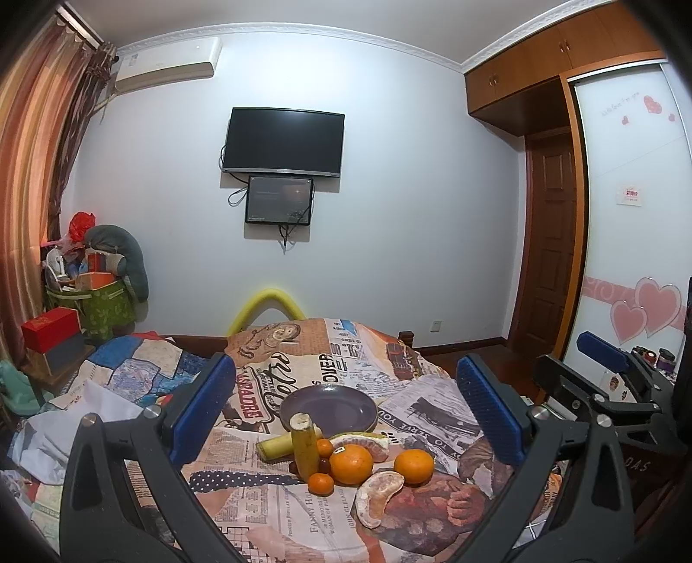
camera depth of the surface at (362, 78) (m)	1.51
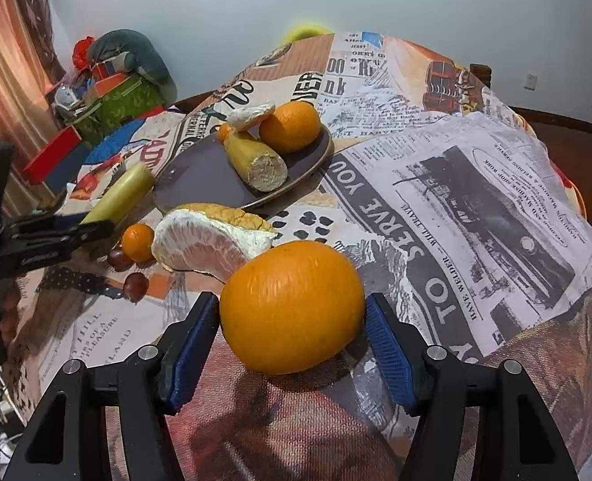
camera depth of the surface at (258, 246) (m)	0.17
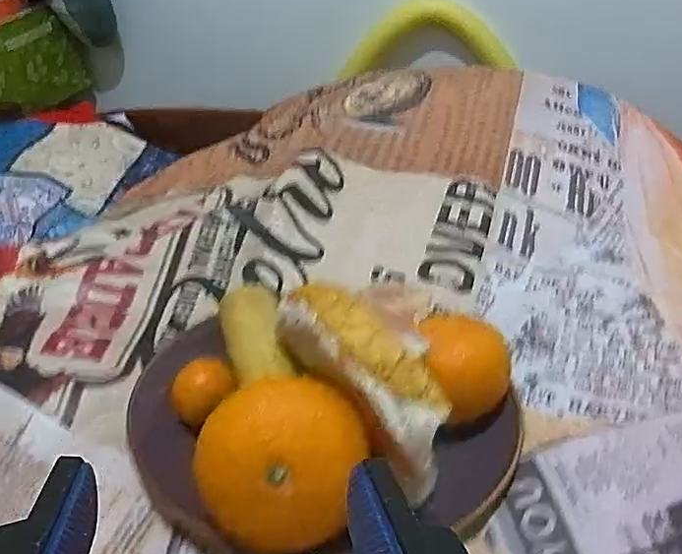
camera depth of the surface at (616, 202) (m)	0.50
